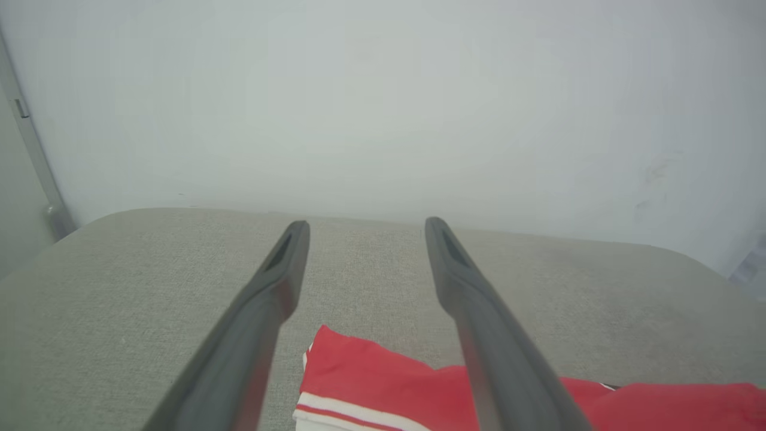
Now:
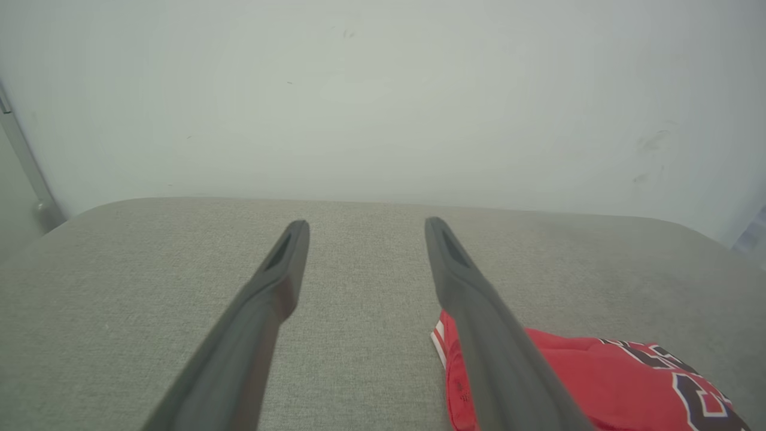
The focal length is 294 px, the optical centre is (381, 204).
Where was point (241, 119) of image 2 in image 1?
[254, 133]
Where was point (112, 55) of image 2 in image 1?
[132, 67]
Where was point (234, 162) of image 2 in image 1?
[245, 174]
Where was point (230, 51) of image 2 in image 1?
[247, 69]
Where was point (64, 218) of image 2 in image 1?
[75, 225]
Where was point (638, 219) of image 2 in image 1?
[640, 248]
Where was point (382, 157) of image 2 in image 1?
[390, 175]
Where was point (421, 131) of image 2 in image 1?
[429, 152]
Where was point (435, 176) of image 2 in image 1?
[441, 195]
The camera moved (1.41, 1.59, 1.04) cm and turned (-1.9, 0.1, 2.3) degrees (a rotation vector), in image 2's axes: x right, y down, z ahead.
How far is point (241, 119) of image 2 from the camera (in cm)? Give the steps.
In image 1: (254, 133)
Lens distortion: small
Corrected for the turn = (254, 133) rotated by (1.9, -0.1, -2.3) degrees = (249, 128)
Disparity in y = 128 - 119 = 9 px, too small to triangulate
Estimated depth ≈ 58.8 cm
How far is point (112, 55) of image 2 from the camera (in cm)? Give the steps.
In image 1: (132, 67)
Lens distortion: too large to triangulate
Estimated depth ≈ 51.7 cm
